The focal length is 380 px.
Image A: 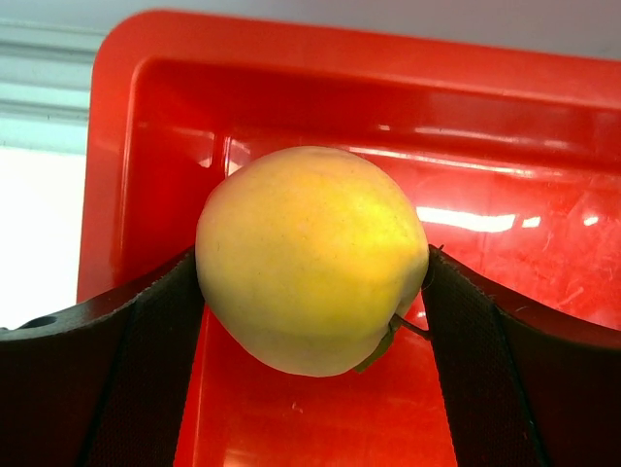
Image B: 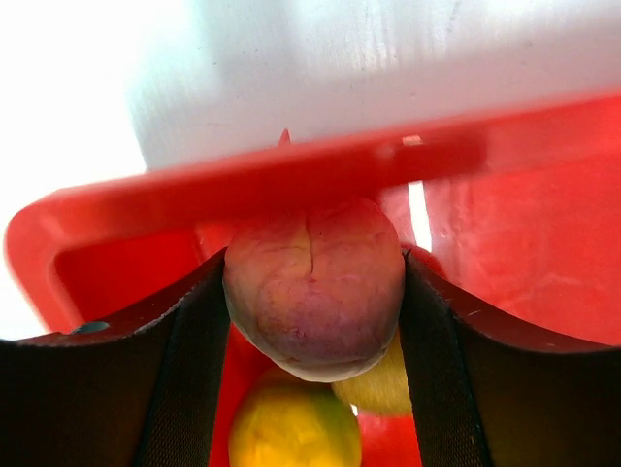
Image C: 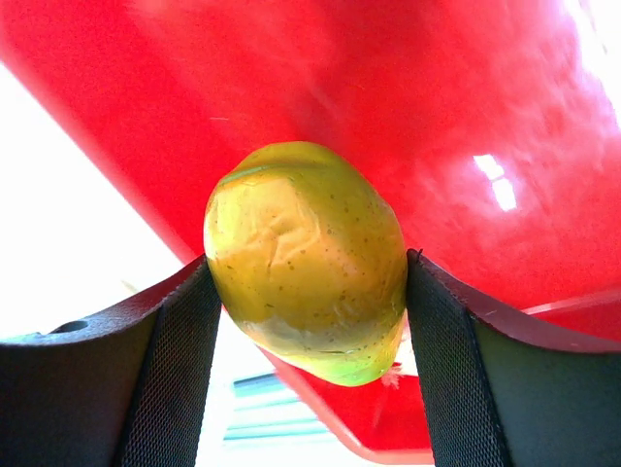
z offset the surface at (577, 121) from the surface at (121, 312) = 64 mm.
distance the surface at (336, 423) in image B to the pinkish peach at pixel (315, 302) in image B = 95 mm.
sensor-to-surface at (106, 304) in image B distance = 117 mm.
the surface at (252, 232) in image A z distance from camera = 113 mm.
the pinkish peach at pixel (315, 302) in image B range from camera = 103 mm.
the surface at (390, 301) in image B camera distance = 112 mm.
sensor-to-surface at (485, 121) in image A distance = 143 mm.
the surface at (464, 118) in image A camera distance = 141 mm.
